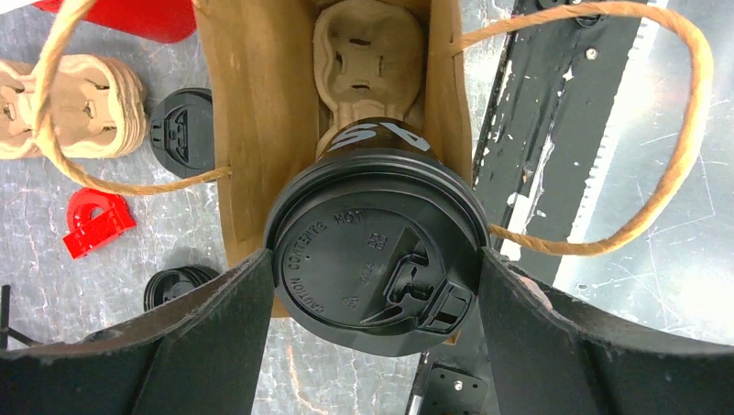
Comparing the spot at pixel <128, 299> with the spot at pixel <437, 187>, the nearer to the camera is the spot at pixel <437, 187>.
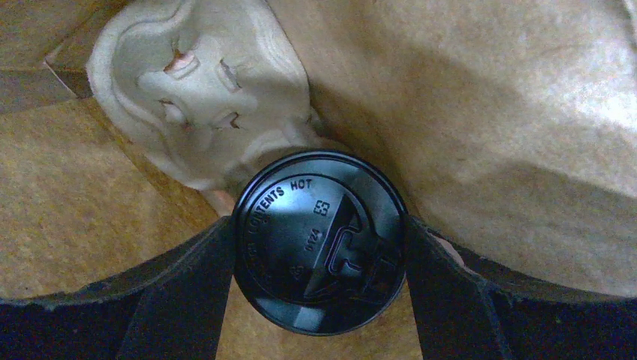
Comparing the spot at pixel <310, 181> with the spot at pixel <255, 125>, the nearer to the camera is the spot at pixel <310, 181>.
